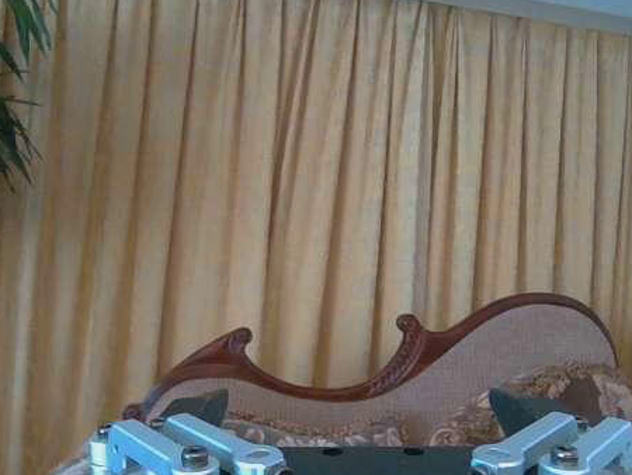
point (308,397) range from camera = 1.738m
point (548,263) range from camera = 2.549m
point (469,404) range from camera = 1.676m
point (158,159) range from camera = 2.292m
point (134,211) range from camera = 2.259m
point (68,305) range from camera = 2.194m
